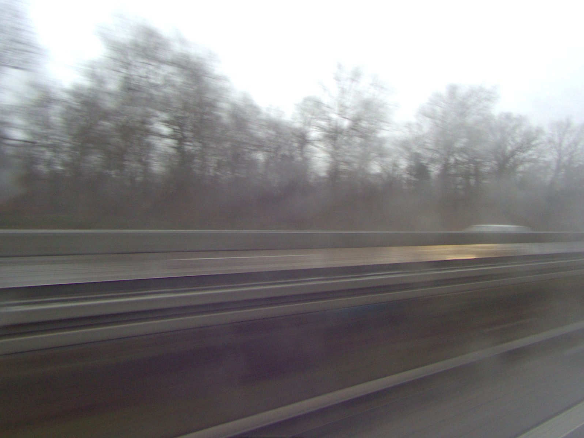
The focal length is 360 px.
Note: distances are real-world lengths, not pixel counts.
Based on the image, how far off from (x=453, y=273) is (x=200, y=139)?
25880 mm

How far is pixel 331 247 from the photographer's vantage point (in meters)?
4.19

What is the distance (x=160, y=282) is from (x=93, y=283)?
2.16 ft

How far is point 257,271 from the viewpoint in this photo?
4352 mm

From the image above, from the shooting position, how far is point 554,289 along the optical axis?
299 inches

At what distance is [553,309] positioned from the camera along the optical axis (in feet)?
19.4

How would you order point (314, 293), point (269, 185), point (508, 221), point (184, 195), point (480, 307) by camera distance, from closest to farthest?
1. point (314, 293)
2. point (480, 307)
3. point (508, 221)
4. point (184, 195)
5. point (269, 185)

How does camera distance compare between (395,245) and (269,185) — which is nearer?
(395,245)

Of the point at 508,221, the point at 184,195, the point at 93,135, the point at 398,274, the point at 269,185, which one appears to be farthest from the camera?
the point at 269,185

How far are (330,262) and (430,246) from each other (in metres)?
1.70

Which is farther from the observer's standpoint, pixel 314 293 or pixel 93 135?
pixel 93 135

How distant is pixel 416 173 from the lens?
166 ft

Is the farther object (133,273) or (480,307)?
(480,307)

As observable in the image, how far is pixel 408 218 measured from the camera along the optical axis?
44.7 metres

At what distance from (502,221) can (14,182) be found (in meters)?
30.5

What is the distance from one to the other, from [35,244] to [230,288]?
1.59 meters

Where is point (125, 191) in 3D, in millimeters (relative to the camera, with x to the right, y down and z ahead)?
(-14656, -2357, 30829)

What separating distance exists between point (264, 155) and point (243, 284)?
1292 inches

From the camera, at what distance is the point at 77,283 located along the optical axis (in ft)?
10.7

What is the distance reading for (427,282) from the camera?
4.93 m

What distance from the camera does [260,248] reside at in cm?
376

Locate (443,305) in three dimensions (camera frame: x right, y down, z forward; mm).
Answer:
(2417, 1331, 5886)

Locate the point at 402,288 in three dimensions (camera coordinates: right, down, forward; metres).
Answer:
(1.38, 0.84, 4.61)
